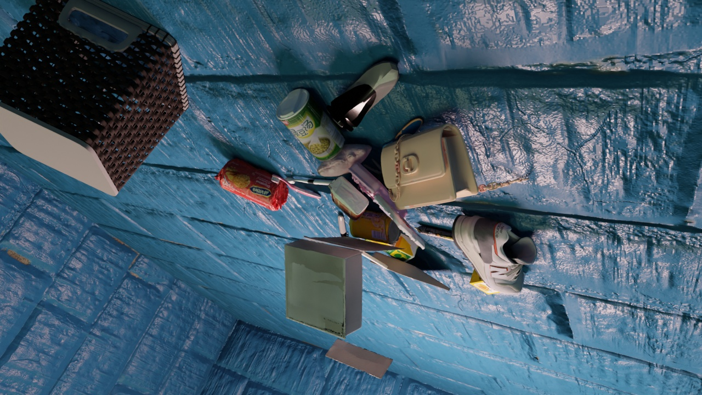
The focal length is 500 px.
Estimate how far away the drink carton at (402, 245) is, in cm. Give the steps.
Edges: (408, 237), (392, 257)
True span parallel to the image plane ≈ 6.1 cm
Span in pixels = √((408 − 392)² + (257 − 237)²) = 26 px
Distance from the camera = focal length × true span ÷ span in pixels = 500 × 6.1 ÷ 26 = 117.3 cm
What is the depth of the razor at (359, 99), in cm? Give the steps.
Edges: (335, 123), (395, 63)
True span parallel to the image plane ≈ 12.8 cm
Span in pixels = √((395 − 335)² + (123 − 63)²) = 85 px
Distance from the camera = focal length × true span ÷ span in pixels = 500 × 12.8 ÷ 85 = 75.3 cm
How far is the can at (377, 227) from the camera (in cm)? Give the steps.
Edges: (348, 221), (400, 232)
True span parallel to the image plane ≈ 12.0 cm
Span in pixels = √((400 − 348)² + (232 − 221)²) = 53 px
Distance from the camera = focal length × true span ÷ span in pixels = 500 × 12.0 ÷ 53 = 113.2 cm
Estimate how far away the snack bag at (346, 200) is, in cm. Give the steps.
Edges: (330, 182), (363, 212)
True span parallel to the image plane ≈ 9.0 cm
Span in pixels = √((363 − 330)² + (212 − 182)²) = 45 px
Distance from the camera = focal length × true span ÷ span in pixels = 500 × 9.0 ÷ 45 = 100.0 cm
